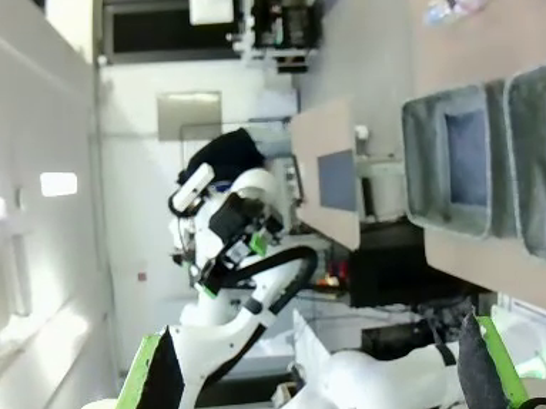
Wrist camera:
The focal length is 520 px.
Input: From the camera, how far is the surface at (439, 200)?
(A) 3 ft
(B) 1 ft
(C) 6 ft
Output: (A)
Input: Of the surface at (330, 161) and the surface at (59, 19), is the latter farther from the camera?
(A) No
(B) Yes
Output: (B)
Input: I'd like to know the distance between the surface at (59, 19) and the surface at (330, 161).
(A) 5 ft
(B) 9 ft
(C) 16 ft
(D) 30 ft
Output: (C)
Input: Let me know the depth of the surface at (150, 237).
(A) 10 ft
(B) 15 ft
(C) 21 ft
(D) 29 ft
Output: (C)
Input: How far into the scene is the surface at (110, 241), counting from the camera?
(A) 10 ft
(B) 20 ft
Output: (B)
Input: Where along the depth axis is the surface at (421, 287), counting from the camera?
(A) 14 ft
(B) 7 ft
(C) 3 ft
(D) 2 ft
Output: (B)
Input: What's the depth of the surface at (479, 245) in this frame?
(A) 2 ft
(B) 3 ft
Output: (B)
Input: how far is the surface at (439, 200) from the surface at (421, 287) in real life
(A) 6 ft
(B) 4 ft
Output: (B)
